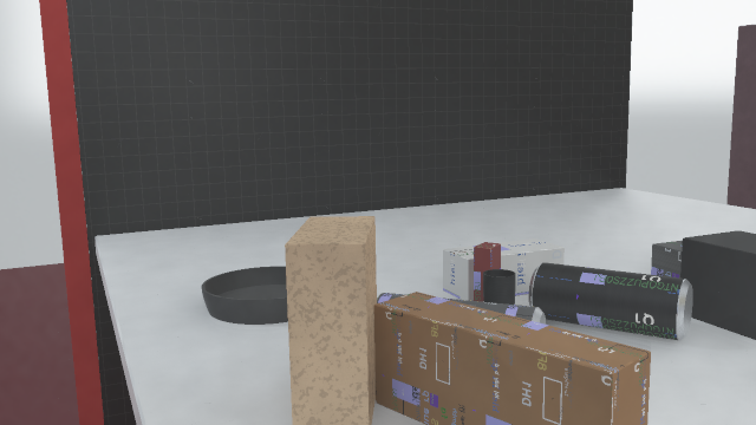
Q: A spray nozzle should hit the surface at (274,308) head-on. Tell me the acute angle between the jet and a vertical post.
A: 80 degrees
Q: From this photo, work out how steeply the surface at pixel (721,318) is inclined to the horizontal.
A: 90 degrees
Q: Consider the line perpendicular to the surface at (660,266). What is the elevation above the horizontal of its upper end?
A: 0 degrees
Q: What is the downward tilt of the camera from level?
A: 10 degrees
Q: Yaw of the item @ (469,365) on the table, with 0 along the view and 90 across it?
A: 44 degrees
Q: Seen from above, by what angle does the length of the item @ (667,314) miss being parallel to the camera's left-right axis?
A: 32 degrees
